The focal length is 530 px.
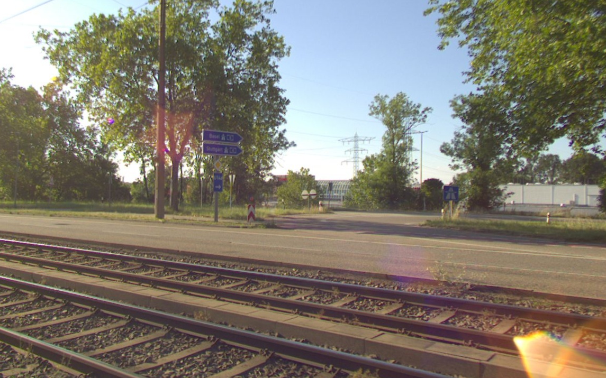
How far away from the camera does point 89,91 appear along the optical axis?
3051cm

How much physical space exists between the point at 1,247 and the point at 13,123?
4111 centimetres

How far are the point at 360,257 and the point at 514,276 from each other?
3489 mm

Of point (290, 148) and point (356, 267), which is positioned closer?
point (356, 267)

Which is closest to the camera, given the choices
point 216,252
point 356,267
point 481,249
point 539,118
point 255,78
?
point 356,267

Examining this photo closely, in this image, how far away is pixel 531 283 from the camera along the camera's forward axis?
9.18 meters

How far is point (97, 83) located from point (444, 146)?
51526 millimetres

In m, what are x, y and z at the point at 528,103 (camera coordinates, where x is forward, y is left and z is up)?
(22.10, -8.61, 3.25)

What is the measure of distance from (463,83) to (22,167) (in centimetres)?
4573

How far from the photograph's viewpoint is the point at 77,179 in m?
68.9

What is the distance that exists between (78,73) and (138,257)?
1046 inches

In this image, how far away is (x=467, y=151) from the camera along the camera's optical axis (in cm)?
6755

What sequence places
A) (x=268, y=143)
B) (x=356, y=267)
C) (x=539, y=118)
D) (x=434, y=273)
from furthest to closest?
(x=268, y=143) → (x=539, y=118) → (x=356, y=267) → (x=434, y=273)

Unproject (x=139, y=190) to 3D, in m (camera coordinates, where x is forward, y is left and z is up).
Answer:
(68.25, 21.87, -0.23)

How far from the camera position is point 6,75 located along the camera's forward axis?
49166 millimetres

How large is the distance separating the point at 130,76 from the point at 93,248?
1686 centimetres

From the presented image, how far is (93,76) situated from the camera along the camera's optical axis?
90.0 ft

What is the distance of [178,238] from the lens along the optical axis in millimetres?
16885

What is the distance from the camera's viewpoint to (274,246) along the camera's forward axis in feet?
49.1

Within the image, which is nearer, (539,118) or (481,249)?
(481,249)

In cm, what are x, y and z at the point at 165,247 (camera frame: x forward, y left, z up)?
(1350, 360, -150)

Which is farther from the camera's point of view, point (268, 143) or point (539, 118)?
point (268, 143)

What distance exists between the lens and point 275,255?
12.3 meters
